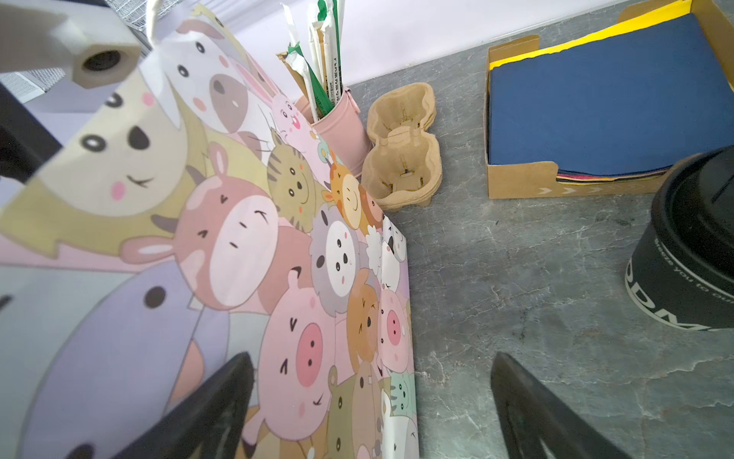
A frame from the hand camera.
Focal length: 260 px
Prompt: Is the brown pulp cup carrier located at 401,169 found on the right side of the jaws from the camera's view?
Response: Yes

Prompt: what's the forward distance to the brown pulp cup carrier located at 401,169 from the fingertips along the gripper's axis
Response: 30.2 cm.

